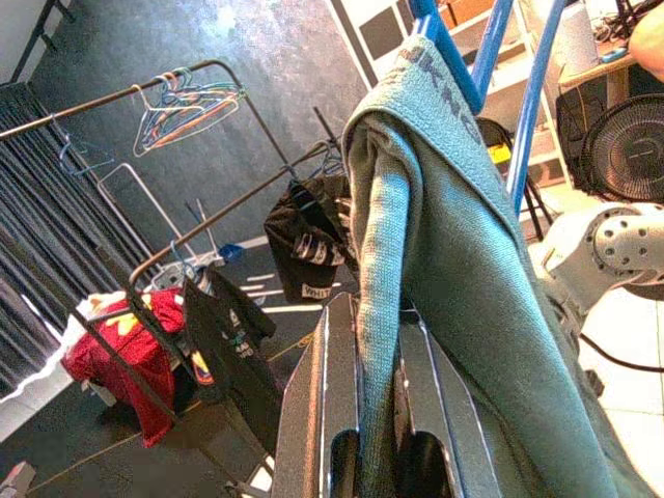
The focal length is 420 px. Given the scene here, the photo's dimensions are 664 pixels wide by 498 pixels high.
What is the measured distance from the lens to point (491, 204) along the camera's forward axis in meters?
0.100

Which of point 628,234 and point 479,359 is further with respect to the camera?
point 628,234

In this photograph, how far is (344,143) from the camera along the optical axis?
0.104 meters

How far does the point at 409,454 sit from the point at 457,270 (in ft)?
0.158

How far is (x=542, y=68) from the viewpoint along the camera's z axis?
0.196 metres

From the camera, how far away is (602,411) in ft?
0.465

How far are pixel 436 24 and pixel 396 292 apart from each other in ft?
0.237

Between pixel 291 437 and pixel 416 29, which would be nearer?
pixel 291 437

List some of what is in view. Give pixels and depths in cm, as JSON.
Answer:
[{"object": "fan", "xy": [629, 151], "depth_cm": 97.4}]

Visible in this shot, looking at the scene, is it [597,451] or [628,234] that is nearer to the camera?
[597,451]

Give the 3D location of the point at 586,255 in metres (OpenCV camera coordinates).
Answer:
(0.189, 0.007, 0.316)

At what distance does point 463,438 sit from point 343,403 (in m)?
0.019

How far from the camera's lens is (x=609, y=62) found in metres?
1.002

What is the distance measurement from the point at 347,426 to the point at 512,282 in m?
0.057

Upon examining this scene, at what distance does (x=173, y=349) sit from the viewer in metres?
0.906

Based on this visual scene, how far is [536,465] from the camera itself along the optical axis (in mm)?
106

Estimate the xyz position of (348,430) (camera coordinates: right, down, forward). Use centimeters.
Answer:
(0.2, 2.8, 6.4)

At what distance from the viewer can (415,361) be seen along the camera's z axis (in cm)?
7.7
